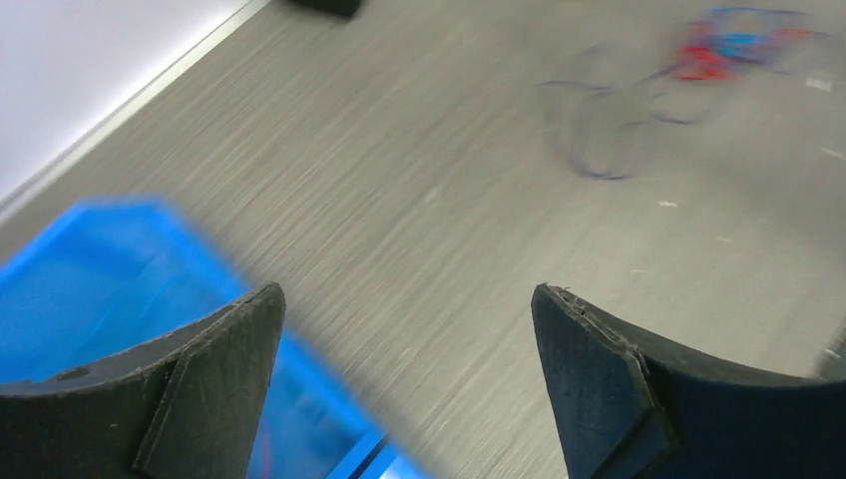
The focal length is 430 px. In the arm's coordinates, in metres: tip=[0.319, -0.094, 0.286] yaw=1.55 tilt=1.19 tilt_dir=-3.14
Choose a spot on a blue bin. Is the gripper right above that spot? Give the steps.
Blue bin: at (119, 274)
Spot straight below the gripper: (436, 350)
Gap right in the image ≈ -0.309 m
Gap up in the image ≈ 0.072 m
Image right, in the arm's axes = (cos(yaw), sin(yaw)) = (cos(1.55), sin(1.55)) = (0.021, 1.000)
Image up, in the arm's axes = (-sin(yaw), cos(yaw)) = (-1.000, 0.021)
Move = gap right * image right + gap up * image up = -0.309 * (0.021, 1.000) + 0.072 * (-1.000, 0.021) = (-0.078, -0.307) m
New position = tip + move = (0.319, -0.094) + (-0.078, -0.307) = (0.241, -0.401) m
Distance to move = sqrt((-0.078)^2 + (-0.307)^2) = 0.317 m
Lined up (within 0.02 m)? 0.317 >= 0.02, so no
